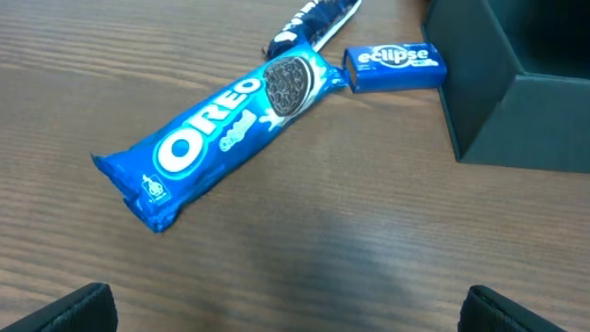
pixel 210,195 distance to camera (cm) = 24.4
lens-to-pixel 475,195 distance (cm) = 25.8
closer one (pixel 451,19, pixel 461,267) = pixel 461,267
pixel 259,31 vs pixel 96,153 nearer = pixel 96,153
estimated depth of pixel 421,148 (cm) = 28.2
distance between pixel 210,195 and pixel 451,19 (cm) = 24.0
